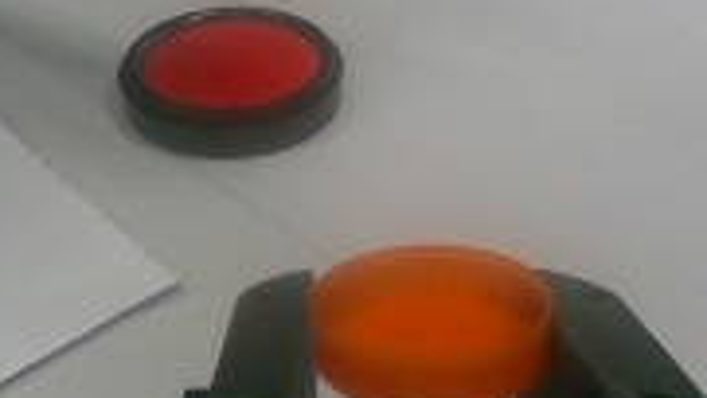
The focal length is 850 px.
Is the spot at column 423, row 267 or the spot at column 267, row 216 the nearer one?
spot at column 423, row 267
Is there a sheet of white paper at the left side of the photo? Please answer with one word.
Yes
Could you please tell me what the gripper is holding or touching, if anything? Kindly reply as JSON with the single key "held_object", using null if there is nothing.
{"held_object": "round, translucent orange cap-like object"}
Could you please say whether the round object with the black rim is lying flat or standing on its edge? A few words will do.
Lying flat
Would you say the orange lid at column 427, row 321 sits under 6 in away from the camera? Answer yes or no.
Yes.
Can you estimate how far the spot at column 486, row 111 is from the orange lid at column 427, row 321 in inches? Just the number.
6.8
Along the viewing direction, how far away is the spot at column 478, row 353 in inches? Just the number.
3.5
